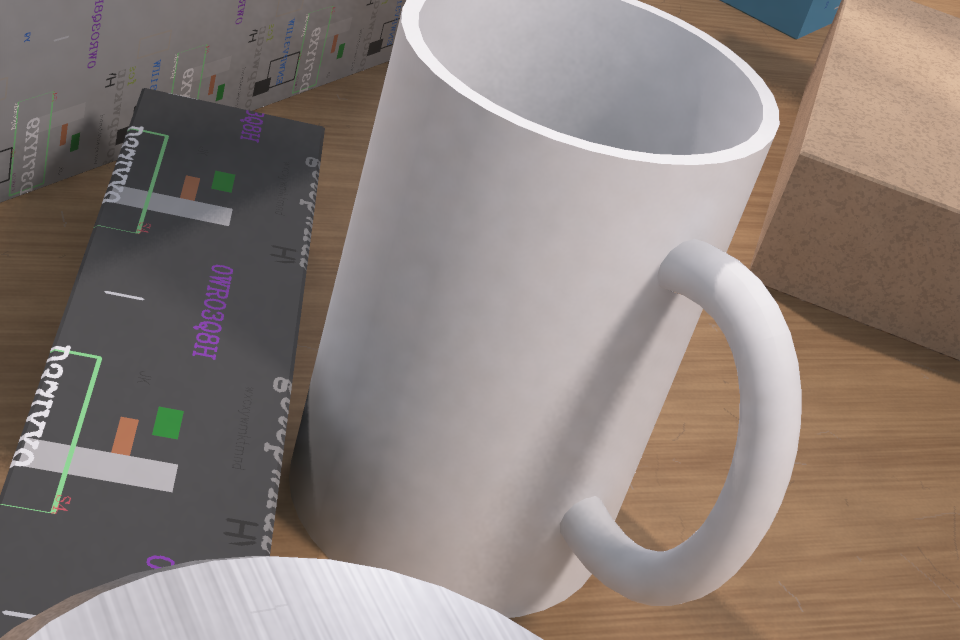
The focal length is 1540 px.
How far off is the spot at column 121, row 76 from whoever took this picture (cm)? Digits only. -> 39.0
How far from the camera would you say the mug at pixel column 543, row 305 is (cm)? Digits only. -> 26.1
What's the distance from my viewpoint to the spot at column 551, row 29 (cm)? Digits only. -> 30.4
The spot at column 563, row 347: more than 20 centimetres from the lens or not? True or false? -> True.
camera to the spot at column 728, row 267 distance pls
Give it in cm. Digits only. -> 25.3
